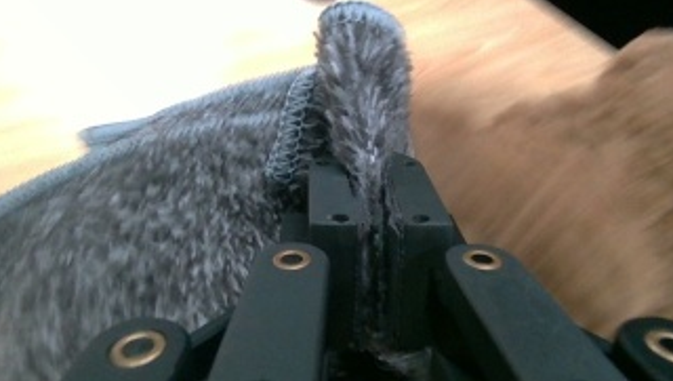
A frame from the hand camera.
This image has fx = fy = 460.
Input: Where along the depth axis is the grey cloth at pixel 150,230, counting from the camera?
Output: 13.0 centimeters.
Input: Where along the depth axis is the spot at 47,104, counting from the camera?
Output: 27.8 centimeters.
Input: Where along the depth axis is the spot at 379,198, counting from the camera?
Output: 10.0 centimeters.
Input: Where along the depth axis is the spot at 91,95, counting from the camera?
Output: 29.0 centimeters.
